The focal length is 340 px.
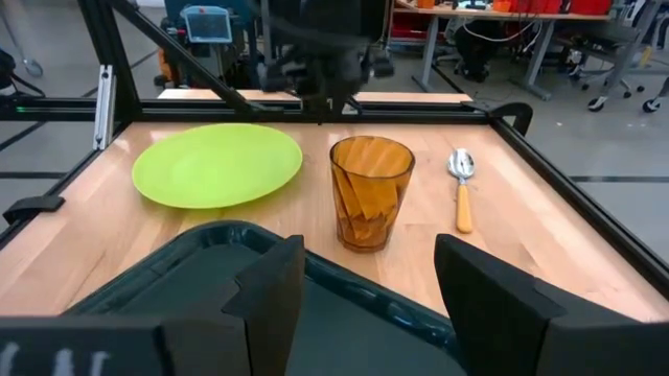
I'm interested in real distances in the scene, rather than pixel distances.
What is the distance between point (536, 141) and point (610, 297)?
2396 millimetres

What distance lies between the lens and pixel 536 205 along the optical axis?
46.3 centimetres

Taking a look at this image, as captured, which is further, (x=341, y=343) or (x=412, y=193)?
(x=412, y=193)

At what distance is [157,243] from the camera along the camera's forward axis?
381 millimetres

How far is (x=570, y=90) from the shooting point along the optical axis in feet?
10.785

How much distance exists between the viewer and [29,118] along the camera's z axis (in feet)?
2.077

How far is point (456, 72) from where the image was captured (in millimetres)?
3498

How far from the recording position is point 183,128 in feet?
2.030

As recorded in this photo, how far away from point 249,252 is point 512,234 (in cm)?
31.6

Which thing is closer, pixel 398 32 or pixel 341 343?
pixel 341 343

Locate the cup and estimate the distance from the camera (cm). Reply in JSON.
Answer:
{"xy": [372, 193], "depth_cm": 32.4}

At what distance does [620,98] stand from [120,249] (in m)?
4.112

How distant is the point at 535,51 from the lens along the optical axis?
123.37 inches

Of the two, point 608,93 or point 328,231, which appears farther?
point 608,93

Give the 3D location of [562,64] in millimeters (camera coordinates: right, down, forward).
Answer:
(2404, -1329, 3539)

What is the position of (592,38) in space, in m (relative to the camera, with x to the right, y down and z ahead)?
(2.307, -1.365, 3.007)

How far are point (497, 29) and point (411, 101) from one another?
2.881 m

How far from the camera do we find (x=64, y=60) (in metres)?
3.302
